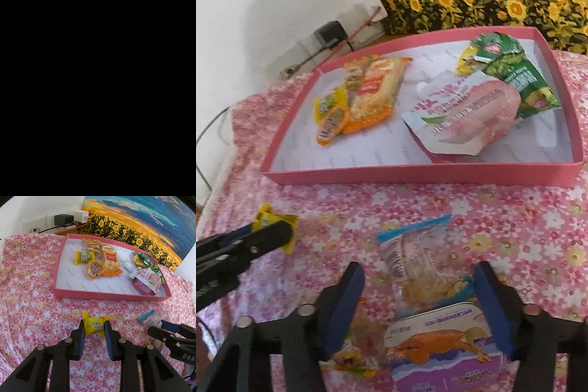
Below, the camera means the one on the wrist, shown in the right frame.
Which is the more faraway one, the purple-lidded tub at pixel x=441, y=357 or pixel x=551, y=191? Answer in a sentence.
I think pixel x=551, y=191.
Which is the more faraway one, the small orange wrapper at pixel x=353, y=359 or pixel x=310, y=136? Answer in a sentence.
I think pixel x=310, y=136.
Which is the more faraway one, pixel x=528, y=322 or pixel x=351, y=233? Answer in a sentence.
I think pixel x=351, y=233.
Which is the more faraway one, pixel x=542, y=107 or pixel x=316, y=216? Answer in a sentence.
I think pixel x=316, y=216.
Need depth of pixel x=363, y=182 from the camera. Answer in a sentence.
The depth is 17.7 cm.
